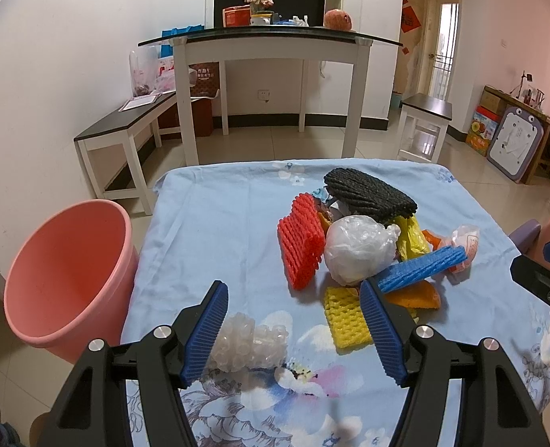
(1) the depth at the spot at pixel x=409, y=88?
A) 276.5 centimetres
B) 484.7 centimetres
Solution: A
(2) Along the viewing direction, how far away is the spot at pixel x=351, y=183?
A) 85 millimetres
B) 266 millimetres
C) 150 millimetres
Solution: B
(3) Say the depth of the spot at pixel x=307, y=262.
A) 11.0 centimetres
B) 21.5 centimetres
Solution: B
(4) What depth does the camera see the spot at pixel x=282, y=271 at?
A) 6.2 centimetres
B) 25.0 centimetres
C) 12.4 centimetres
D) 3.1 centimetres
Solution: B
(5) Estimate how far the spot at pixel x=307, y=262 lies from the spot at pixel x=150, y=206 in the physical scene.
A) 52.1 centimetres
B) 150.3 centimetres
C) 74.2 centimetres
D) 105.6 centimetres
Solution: D
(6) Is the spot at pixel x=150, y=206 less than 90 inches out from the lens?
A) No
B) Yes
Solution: B
